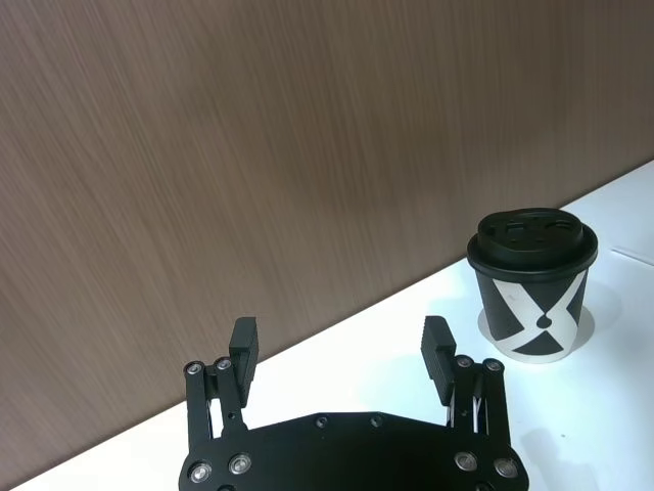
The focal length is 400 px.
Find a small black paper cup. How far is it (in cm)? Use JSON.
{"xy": [532, 256], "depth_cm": 27.7}
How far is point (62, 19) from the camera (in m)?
0.276
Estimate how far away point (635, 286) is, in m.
0.373
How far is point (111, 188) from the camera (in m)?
0.320
